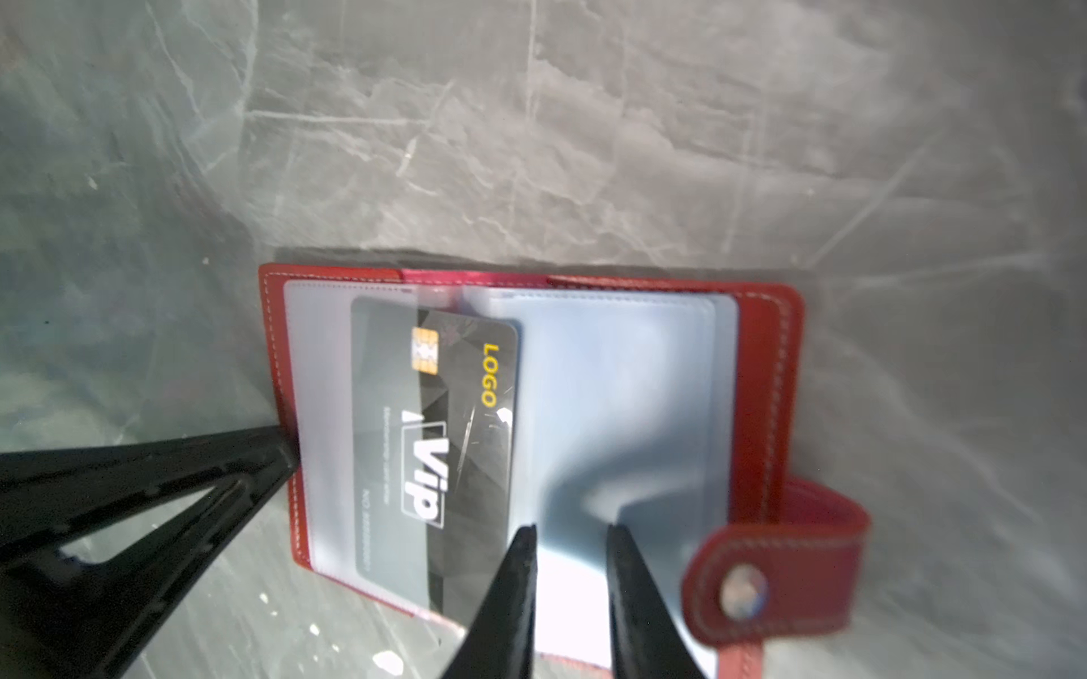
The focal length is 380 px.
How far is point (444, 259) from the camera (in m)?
0.107
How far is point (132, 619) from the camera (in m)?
0.103
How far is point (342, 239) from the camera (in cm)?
11.7
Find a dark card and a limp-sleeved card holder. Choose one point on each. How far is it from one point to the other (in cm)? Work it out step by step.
Dark card: pixel (432, 361), depth ≈ 10.7 cm
Limp-sleeved card holder: pixel (658, 366), depth ≈ 8.8 cm
Offset across the image ≈ 5.9 cm
Depth offset = 10.7 − 8.8 = 1.9 cm
Total distance = √(offset across the image² + depth offset²) = √(5.9² + 1.9²) = 6.2 cm
